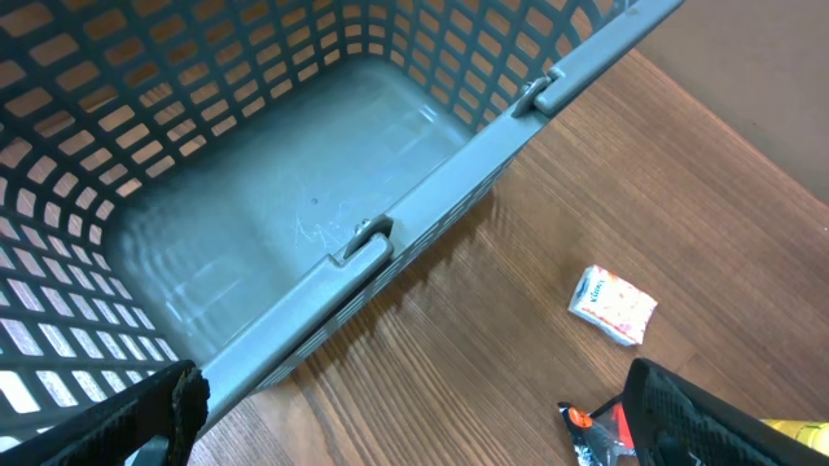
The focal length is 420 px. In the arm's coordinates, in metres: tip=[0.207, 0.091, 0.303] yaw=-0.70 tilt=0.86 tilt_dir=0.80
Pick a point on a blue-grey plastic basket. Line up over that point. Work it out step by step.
Blue-grey plastic basket: at (254, 143)
Going straight down, the gripper lands at: (382, 405)
Error right in the picture ≈ -0.146 m
Error up in the picture ≈ 0.254 m
Picture right, in the arm's axes = (cos(yaw), sin(yaw)) = (cos(-0.70), sin(-0.70)) = (0.765, -0.644)
Picture up, in the arm's axes = (-sin(yaw), cos(yaw)) = (0.644, 0.765)
Move = error right * picture right + error up * picture up = -0.146 * (0.765, -0.644) + 0.254 * (0.644, 0.765) = (0.052, 0.288) m
Target = tip + move = (0.207, 0.091) + (0.052, 0.288) = (0.259, 0.379) m
Distance to move = sqrt(0.052^2 + 0.288^2) = 0.293 m
Lined up to begin with (within 0.02 m)? 0.293 >= 0.02, so no
